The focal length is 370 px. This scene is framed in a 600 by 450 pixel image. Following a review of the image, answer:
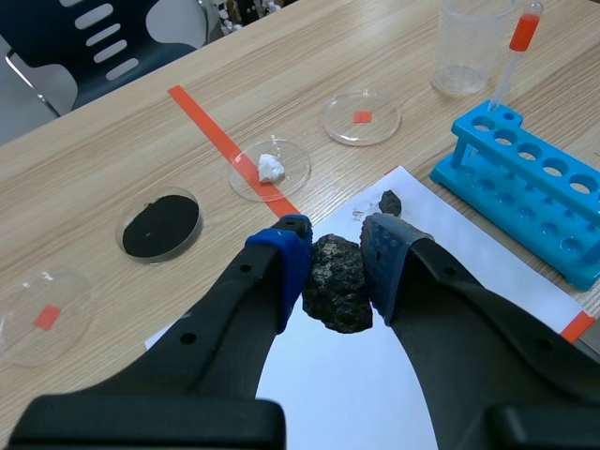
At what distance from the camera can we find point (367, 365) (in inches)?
11.17

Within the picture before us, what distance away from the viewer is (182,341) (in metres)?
0.075

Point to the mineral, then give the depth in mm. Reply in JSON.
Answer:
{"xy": [337, 286], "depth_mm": 135}

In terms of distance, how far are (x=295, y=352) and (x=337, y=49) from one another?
0.428 meters

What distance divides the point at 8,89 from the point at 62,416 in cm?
117.2

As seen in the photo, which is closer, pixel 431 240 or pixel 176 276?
pixel 431 240

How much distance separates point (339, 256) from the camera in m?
0.141

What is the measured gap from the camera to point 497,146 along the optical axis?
0.961ft

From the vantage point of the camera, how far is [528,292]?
299 millimetres

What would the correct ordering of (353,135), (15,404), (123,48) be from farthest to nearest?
(123,48) > (353,135) > (15,404)

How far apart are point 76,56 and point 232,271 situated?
118.9cm

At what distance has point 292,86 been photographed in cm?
49.0

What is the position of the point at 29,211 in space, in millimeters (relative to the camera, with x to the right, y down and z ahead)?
(-317, -23, 422)

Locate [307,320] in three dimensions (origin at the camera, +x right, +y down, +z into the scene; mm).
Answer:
(3, 74, 310)

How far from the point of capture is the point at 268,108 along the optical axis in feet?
1.545

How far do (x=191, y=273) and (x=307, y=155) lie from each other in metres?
0.180

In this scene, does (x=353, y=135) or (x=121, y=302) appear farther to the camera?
(x=353, y=135)

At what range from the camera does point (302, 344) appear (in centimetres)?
29.9
